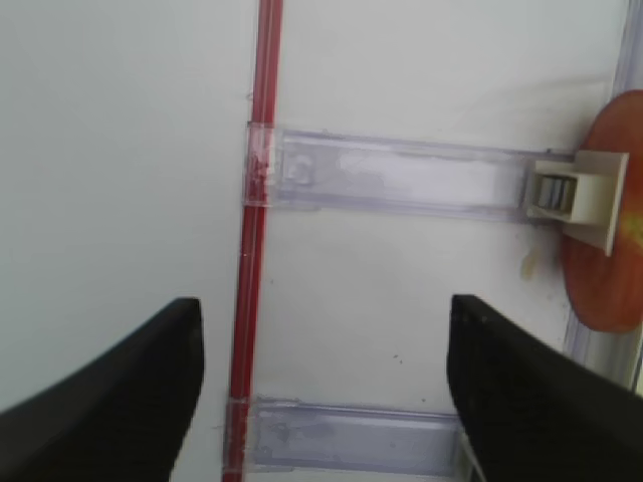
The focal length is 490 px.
**Question:** Which direction and how far sideways to align the fingertips with the red strip?
**Answer:** left 3.3 cm

**Question:** how far is the red strip in front of gripper along the direction its pointing
**Answer:** 11.9 cm

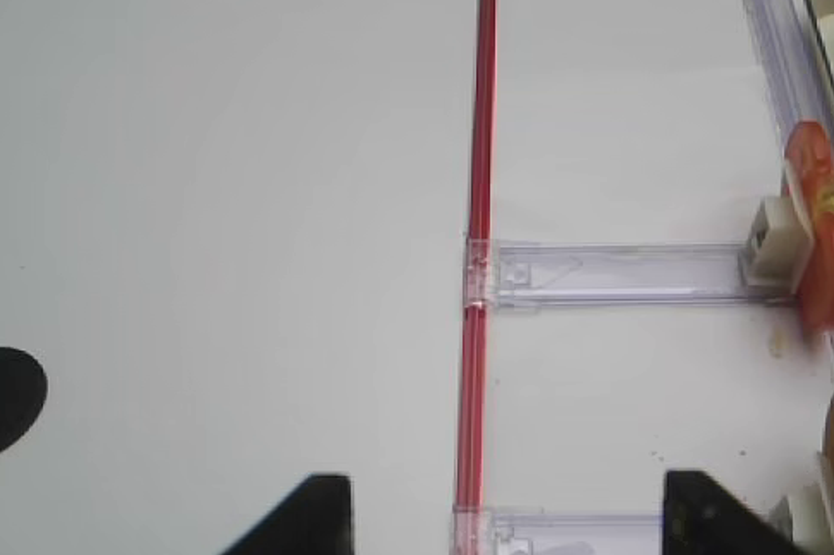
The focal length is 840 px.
**Question:** Which direction and how far sideways to align the fingertips with the red strip at (472, 406)?
**Answer:** left 1.2 cm

**Question:** how far is the tomato slice at (827, 289) in front of gripper along the direction its pointing
**Answer:** 22.2 cm

